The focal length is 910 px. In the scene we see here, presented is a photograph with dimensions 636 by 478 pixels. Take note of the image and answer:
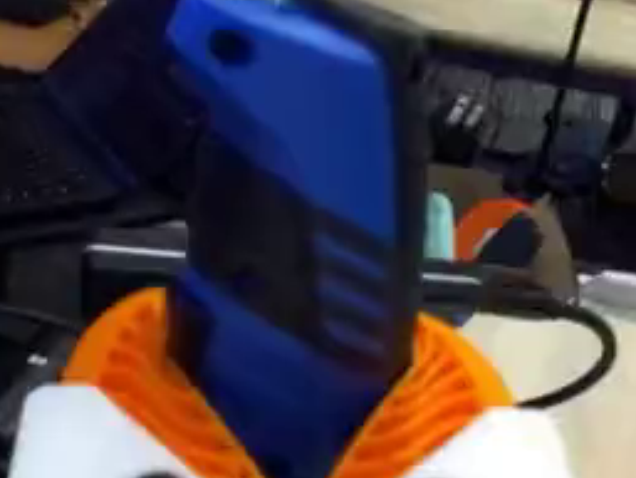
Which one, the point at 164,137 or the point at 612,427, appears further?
the point at 164,137

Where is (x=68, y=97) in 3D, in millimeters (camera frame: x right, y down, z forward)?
(-269, -152, 963)

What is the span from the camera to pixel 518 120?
9.473 feet

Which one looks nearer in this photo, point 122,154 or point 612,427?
point 612,427

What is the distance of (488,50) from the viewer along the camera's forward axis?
181.3 cm

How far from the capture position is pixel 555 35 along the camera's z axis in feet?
6.18

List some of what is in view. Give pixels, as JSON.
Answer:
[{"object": "blue screwdriver", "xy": [290, 236]}]

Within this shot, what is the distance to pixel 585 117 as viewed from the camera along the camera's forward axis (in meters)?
2.86

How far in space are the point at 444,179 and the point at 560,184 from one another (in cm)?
118.8

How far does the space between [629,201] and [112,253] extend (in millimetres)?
2042

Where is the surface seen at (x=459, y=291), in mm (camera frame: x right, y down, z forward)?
(44, 16, 287)

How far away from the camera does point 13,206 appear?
78.4cm

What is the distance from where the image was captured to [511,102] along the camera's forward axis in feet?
9.91

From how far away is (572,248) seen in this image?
2.01 m

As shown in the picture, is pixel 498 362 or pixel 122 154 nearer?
pixel 498 362

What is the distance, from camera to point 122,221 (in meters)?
0.79

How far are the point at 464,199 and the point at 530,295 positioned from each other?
78.0 cm

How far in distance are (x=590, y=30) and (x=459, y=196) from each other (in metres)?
1.04
